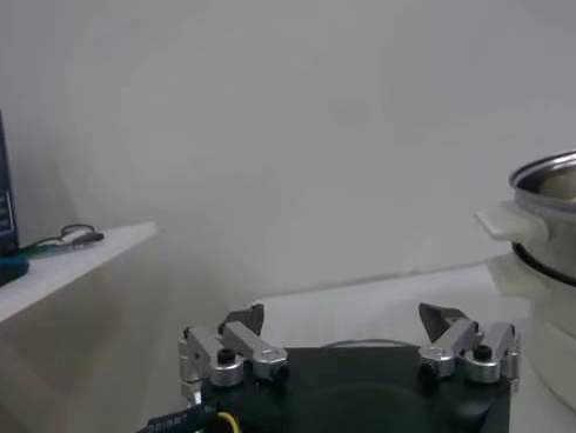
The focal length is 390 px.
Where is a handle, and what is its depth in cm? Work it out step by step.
Location: (510, 225)
Edges: (479, 222), (543, 222)
Span in pixels = 543 - 479 = 64 px
Physical span: about 5.9 cm
Depth = focal length * physical span / span in pixels = 390 * 5.9 / 64 = 36.0 cm
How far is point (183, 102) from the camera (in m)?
0.71
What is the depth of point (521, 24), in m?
0.62
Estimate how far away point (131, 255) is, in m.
0.79
